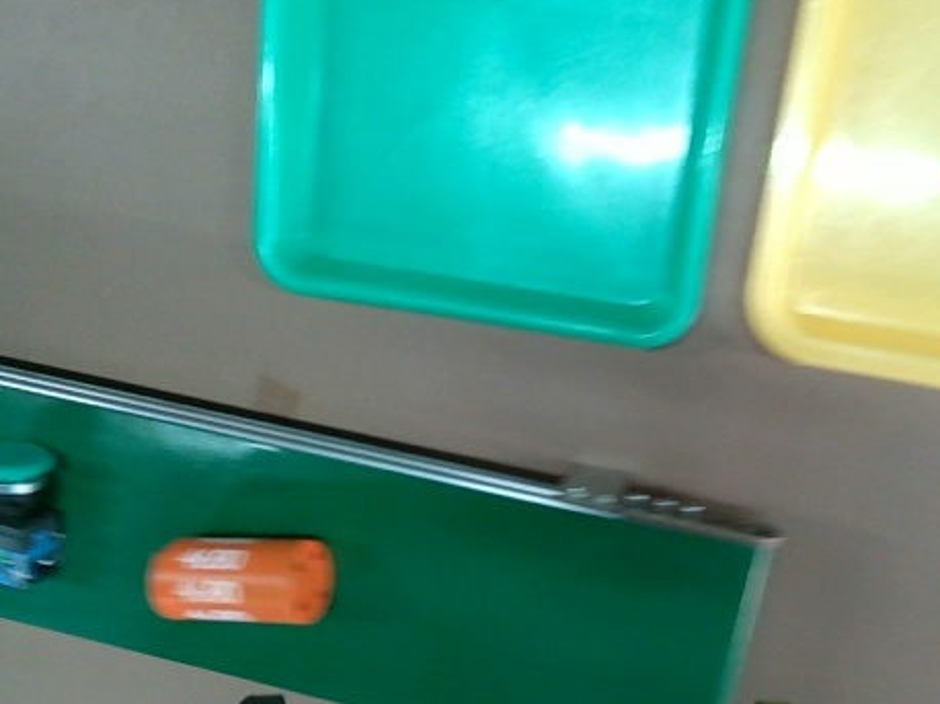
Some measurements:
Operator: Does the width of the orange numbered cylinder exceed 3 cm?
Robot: Yes
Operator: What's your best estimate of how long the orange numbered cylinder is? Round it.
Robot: 10 cm
